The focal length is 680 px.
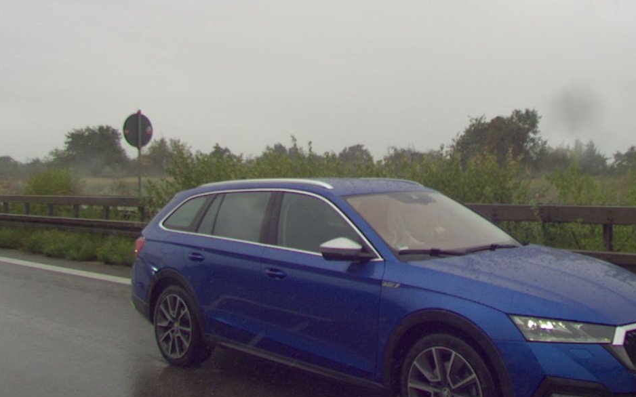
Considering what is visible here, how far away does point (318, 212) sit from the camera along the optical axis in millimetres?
4609

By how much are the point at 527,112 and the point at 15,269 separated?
236 feet

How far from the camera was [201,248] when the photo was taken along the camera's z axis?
17.3 ft

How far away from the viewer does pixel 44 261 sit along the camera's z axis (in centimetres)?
1430

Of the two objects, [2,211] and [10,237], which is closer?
[10,237]

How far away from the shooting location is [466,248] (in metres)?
4.58

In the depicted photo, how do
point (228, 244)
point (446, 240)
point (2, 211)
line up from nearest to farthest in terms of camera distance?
point (446, 240) → point (228, 244) → point (2, 211)

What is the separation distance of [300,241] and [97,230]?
10.4 metres

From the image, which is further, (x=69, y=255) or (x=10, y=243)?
(x=10, y=243)

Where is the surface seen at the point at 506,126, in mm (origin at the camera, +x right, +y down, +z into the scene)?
(21714, -8099, 76090)

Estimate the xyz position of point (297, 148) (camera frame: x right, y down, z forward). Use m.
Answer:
(-0.30, -0.75, 10.39)

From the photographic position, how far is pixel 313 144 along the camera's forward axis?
34.2 feet

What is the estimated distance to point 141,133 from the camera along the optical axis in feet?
50.6

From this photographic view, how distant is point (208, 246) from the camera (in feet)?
17.3

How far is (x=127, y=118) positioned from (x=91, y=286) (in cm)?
564

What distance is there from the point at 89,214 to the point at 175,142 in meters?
5.12

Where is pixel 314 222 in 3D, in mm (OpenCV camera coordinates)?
(-18, 151, 4534)

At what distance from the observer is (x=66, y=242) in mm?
13919

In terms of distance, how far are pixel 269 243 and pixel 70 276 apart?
286 inches

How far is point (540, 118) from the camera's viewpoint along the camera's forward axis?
75.9m

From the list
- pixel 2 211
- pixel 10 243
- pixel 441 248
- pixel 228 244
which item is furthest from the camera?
pixel 2 211

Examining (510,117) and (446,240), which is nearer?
(446,240)

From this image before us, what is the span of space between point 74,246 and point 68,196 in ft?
10.5
